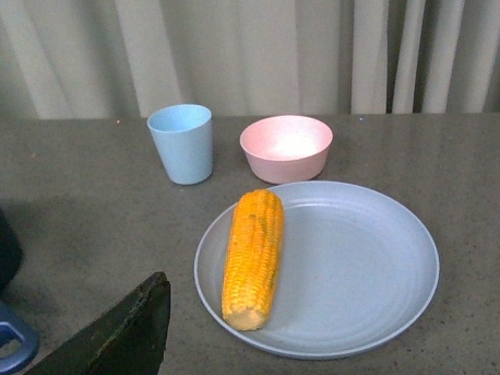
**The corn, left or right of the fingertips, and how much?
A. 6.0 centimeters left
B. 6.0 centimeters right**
A.

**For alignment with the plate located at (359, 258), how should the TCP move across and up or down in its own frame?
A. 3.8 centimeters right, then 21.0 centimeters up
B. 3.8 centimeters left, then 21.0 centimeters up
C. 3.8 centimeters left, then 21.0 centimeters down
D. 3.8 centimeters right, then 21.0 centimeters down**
D.

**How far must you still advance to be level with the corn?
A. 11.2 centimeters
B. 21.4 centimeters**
B.

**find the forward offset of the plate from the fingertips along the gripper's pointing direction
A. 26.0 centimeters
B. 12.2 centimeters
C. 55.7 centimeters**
A.

